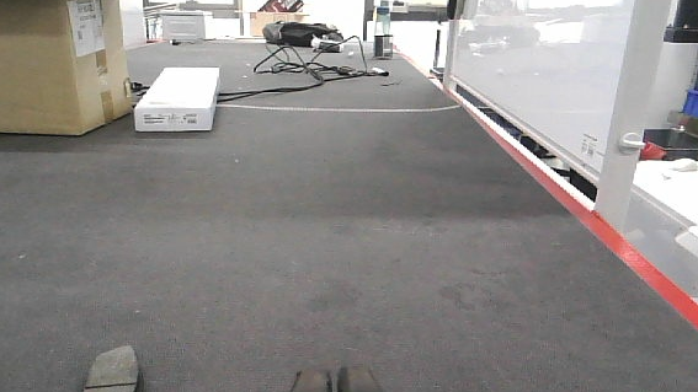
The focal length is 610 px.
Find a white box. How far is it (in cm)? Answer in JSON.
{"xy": [179, 103], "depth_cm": 117.1}
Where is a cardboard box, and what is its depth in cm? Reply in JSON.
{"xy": [31, 60], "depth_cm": 105.9}
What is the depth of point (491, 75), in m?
1.38
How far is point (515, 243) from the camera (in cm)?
67.2
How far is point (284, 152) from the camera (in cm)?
104.0
